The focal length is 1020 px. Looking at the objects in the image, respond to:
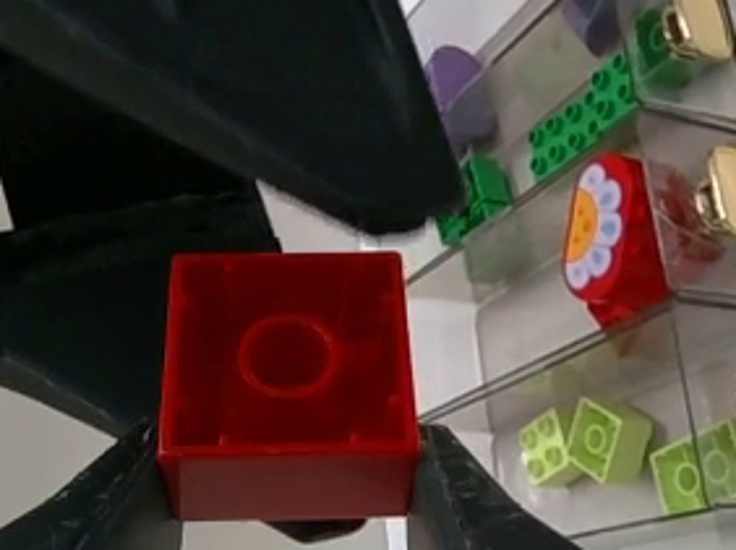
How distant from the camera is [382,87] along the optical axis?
0.105m

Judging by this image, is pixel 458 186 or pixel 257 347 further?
pixel 257 347

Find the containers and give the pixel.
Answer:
[669,361]

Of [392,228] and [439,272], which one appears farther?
[439,272]

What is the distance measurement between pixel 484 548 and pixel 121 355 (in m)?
0.099

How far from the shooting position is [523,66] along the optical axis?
21.50 inches

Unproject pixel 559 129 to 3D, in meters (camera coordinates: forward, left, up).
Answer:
(0.543, -0.100, 0.076)

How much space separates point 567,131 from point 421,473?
43.5cm

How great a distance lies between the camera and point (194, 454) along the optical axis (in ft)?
0.398

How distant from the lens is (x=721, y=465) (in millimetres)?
367

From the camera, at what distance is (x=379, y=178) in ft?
0.330

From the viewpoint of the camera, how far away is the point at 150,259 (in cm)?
19.1

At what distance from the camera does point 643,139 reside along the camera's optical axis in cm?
41.1

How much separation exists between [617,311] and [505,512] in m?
0.378

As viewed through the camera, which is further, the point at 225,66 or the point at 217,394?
the point at 217,394

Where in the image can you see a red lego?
(285, 379)

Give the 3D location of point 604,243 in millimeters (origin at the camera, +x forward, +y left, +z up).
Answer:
(437, -99, 13)

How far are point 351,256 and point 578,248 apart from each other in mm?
324

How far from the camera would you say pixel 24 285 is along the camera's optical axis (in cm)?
18.5
